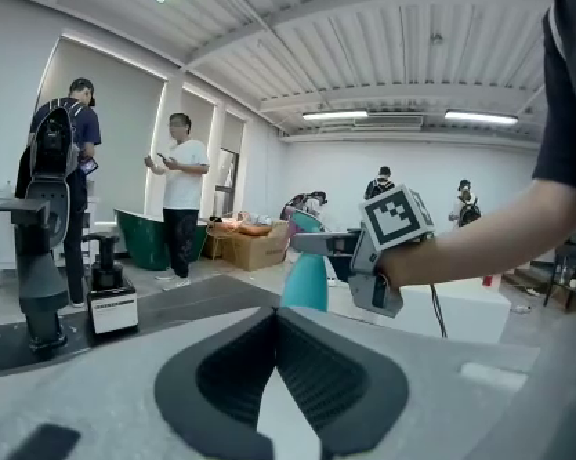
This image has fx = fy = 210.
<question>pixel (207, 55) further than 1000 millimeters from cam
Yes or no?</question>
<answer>Yes</answer>
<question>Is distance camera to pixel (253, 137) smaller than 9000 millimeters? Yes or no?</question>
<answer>Yes</answer>
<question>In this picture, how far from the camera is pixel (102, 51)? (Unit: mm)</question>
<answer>1433 millimeters</answer>
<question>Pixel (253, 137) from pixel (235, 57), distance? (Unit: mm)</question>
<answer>1868 millimeters</answer>
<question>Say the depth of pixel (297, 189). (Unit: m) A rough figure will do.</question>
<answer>5.03 meters</answer>
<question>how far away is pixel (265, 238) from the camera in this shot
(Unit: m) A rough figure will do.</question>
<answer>2.91 meters</answer>
